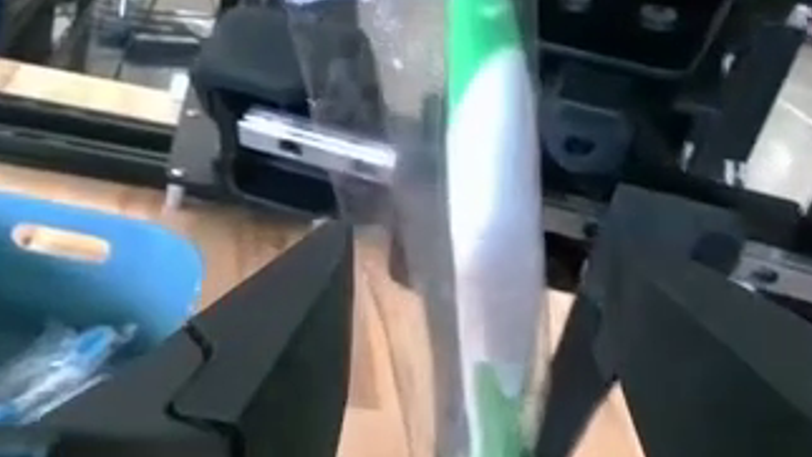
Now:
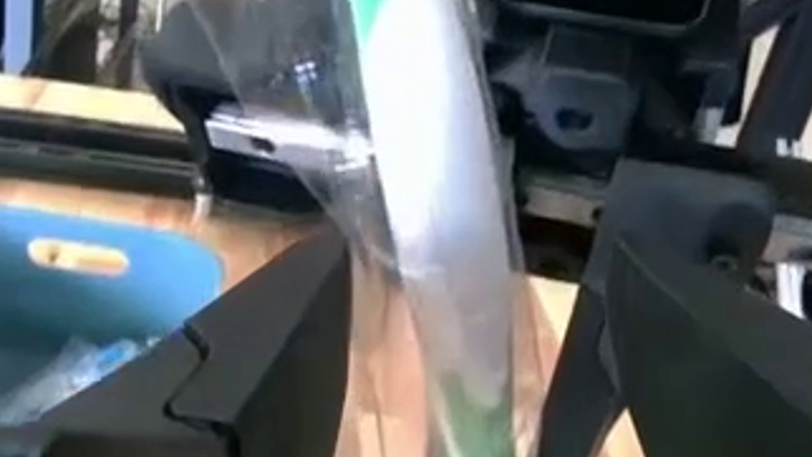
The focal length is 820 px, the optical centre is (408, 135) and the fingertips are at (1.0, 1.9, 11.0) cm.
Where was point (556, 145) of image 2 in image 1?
[561, 168]
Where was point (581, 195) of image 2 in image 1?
[575, 212]
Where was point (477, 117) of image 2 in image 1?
[532, 161]
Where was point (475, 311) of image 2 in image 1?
[505, 319]
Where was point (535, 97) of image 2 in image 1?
[548, 124]
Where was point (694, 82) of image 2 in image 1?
[681, 119]
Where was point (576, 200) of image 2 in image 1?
[570, 216]
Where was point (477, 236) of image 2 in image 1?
[519, 259]
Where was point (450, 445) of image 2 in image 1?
[471, 428]
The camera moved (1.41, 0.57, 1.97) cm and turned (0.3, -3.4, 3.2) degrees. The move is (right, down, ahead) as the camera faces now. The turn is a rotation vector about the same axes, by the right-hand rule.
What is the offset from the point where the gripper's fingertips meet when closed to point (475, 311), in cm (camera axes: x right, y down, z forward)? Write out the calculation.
Same point in image 1: (505, 319)
Lens distortion: small
Corrected for the turn = (505, 319) rotated by (-0.3, 3.4, -3.2) degrees = (565, 318)
Disparity in x = 565 - 475 = 90 px
Pixels from centre = 565 - 408 = 157 px
Depth = (focal length · move right - pixels from centre · move ahead) / disparity = (820 · 1.41 - 157 · 1.97) / 90 = (1156.2 - 309.29) / 90 = 846.91 / 90 = 9.4 cm
Right of the camera = (x - centre x) · depth / focal length = (475 - 408) · 9.4 / 820 = 0.8 cm
Down from the camera = (y - centre y) · depth / focal length = (311 - 135) · 9.4 / 820 = 2.0 cm
From the fingertips = (right, down, depth) - fingertips = (0.8, 2.0, 9.4) - (1.0, 1.9, 11.0) = (-0.2, 0.1, -1.6) cm
Would the fingertips close on that exact spot? yes
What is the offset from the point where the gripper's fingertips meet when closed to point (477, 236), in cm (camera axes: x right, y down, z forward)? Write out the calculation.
Same point in image 1: (519, 259)
Lens distortion: small
Corrected for the turn = (519, 259) rotated by (-0.3, 3.4, -3.2) degrees = (576, 257)
Disparity in x = 576 - 477 = 99 px
Pixels from centre = 576 - 408 = 168 px
Depth = (focal length · move right - pixels from centre · move ahead) / disparity = (820 · 1.41 - 168 · 1.97) / 99 = (1156.2 - 330.96) / 99 = 825.24 / 99 = 8.3 cm
Right of the camera = (x - centre x) · depth / focal length = (477 - 408) · 8.3 / 820 = 0.7 cm
Down from the camera = (y - centre y) · depth / focal length = (236 - 135) · 8.3 / 820 = 1.0 cm
From the fingertips = (right, down, depth) - fingertips = (0.7, 1.0, 8.3) - (1.0, 1.9, 11.0) = (-0.3, -0.9, -2.7) cm
Would the fingertips close on that exact spot? maybe
